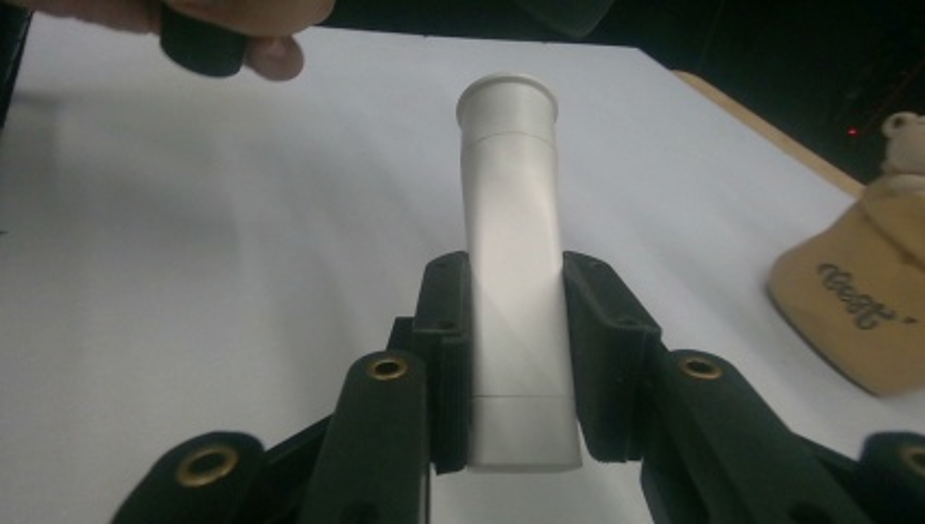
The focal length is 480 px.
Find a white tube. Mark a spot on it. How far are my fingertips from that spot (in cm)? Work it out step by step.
Where the fingertips would meet: pixel (500, 289), depth ≈ 11.2 cm
White tube: pixel (524, 431), depth ≈ 7.2 cm
Ahead = object depth − fingertip depth = 7.2 − 11.2 = -4.0 cm
Right of the fingertips ≈ 0.1 cm
Down from the fingertips ≈ 1.9 cm
Straight-line distance = √(ahead² + right² + down²) = √((-4.0)² + 0.1² + 1.9²) = 4.4 cm
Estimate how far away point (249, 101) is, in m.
0.262
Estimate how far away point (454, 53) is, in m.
0.384
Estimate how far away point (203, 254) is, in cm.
18.0
